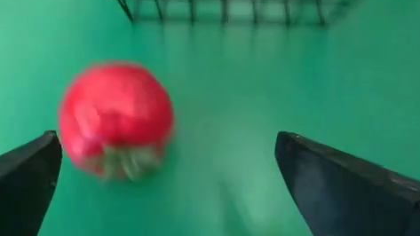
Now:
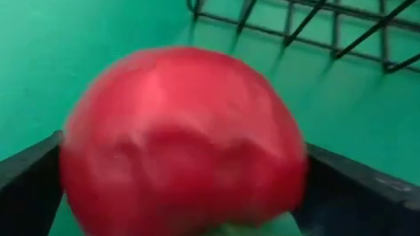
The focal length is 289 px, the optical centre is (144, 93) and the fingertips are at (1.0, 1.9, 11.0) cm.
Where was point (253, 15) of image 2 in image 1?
[168, 10]
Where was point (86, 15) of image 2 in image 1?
[65, 37]
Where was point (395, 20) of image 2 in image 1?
out of view
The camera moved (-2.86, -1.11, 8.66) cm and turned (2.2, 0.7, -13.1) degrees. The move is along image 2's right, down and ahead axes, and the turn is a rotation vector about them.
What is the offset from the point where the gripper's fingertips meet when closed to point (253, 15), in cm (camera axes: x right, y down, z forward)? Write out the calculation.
Match in image 1: (168, 10)
Lens distortion: small
With the camera's turn undone = (168, 10) rotated by (-2.2, -0.7, 13.1) degrees = (181, 29)
Disparity in x = 181 − 253 = -72 px
Pixels from centre = 181 − 144 = 37 px
Depth = (focal length × move right − pixels from centre × move ahead) / disparity = (289 × (-2.86) − 37 × 8.66) / (-72) = (-826.54 − 320.42) / (-72) = -1146.96 / (-72) = 15.9 cm
Right of the camera = (x − centre x) × depth / focal length = (253 − 144) × 15.9 / 289 = 6.0 cm
Down from the camera = (y − centre y) × depth / focal length = (15 − 93) × 15.9 / 289 = -4.3 cm
From the fingertips = (right, down, depth) − fingertips = (6.0, -4.3, 15.9) − (1.0, 1.9, 11.0) = (5.0, -6.2, 4.9) cm
Between the fingers? no
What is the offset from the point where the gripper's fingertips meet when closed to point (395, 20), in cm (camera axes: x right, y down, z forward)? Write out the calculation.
Match in image 1: out of view, so can't triangulate
Depth ≈ 15.4 cm
Right of the camera ≈ 13.6 cm
Down from the camera ≈ -3.9 cm
From the fingertips = (right, down, depth) − fingertips = (13.6, -3.9, 15.4) − (1.0, 1.9, 11.0) = (12.6, -5.8, 4.4) cm
Between the fingers? no
